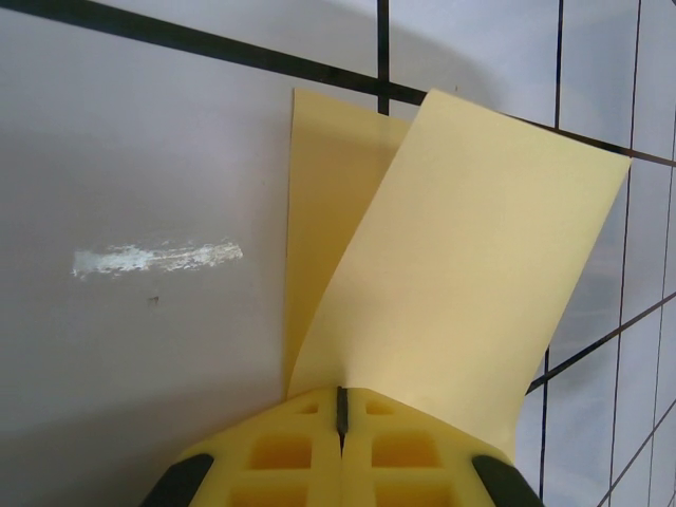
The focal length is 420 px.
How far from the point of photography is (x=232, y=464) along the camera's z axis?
0.202 feet

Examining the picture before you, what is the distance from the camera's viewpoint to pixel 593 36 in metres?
0.18

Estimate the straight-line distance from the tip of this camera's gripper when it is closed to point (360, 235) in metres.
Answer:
0.04

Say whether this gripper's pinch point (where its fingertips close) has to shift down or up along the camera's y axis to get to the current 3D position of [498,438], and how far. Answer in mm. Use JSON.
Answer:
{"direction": "down", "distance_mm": 29}

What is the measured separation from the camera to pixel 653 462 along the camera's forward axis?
324mm

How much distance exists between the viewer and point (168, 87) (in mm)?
67

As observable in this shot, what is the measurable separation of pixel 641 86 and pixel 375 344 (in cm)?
24.1

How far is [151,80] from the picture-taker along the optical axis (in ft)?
0.21

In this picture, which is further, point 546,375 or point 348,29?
point 546,375

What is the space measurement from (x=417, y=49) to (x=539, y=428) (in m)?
0.16

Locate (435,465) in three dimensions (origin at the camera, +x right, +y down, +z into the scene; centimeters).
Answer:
(1.6, 3.4, 6.7)

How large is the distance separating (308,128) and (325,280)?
32 mm

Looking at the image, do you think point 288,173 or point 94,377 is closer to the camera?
point 94,377

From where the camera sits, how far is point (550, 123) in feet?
0.52

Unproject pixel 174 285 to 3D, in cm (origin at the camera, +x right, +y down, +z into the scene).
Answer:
(-2.7, 0.5, 7.0)

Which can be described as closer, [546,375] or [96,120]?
[96,120]

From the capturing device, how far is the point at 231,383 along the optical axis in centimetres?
7.9

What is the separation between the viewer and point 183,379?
72mm

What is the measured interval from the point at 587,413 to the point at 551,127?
0.15 metres

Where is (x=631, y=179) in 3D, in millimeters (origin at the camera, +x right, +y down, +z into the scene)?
(166, -43, 233)

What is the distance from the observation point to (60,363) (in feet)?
0.20

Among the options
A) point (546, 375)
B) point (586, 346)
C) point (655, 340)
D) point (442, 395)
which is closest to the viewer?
point (442, 395)

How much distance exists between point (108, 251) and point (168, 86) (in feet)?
0.09

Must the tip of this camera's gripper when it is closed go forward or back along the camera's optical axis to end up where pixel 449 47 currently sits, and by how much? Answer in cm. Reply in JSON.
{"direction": "forward", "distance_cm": 2.1}

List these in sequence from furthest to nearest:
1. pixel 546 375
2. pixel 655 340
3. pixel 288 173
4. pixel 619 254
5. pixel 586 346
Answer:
pixel 655 340, pixel 619 254, pixel 586 346, pixel 546 375, pixel 288 173

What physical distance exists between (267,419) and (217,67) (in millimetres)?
63

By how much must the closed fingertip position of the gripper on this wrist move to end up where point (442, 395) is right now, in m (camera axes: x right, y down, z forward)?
(0.029, 0.006, 0.025)
